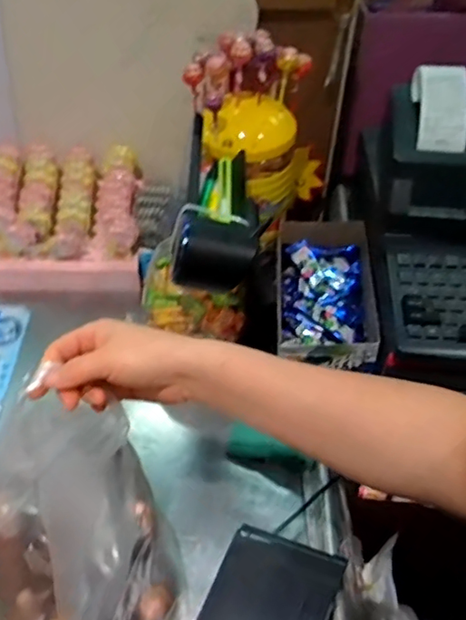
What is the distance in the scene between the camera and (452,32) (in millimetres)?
899

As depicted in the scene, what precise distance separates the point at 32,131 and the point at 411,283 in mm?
594

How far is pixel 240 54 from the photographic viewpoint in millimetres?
686

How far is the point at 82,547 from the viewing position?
1.503 ft

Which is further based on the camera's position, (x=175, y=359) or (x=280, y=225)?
(x=280, y=225)

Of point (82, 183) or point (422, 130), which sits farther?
point (82, 183)

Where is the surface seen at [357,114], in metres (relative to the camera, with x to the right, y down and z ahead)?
(0.213, -0.336, 0.993)

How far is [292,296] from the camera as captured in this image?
2.638 feet

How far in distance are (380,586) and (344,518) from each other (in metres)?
0.086

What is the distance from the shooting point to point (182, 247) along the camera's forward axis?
1.820 ft

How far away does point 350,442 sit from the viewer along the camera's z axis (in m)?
0.409

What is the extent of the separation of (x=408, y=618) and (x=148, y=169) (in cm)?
74.2

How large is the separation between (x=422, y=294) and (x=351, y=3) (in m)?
0.400

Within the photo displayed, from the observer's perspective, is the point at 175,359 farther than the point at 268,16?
No

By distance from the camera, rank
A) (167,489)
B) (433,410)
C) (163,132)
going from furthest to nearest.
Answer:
(163,132), (167,489), (433,410)

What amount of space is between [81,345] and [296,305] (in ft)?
1.328

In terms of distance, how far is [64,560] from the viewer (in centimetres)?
44.5

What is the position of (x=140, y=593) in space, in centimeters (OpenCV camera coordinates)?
(-8.7, 26.3, 52.2)

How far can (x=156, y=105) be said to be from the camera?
0.832m

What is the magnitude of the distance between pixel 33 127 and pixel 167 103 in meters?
0.208

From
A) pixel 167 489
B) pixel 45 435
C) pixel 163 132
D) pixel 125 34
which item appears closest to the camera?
pixel 45 435

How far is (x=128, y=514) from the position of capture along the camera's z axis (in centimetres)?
53.4

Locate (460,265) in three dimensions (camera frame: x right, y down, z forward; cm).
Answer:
(27.0, -5.3, 69.3)
